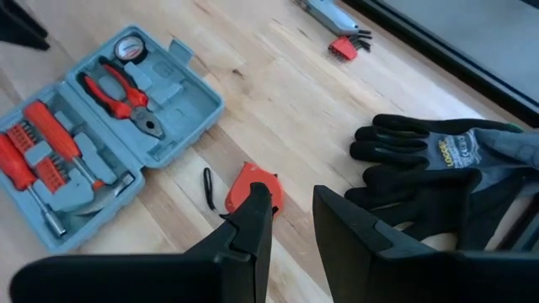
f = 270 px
Quick check: the red tool handle seen at (38, 114) wider than 1cm?
=> Yes.
Say the depth of the pliers seen at (133, 112). Answer in centimeters. Digits only.
=> 33.8
what depth is the red tool handle seen at (38, 114) at
Answer in centimeters. Digits only.
=> 31.9
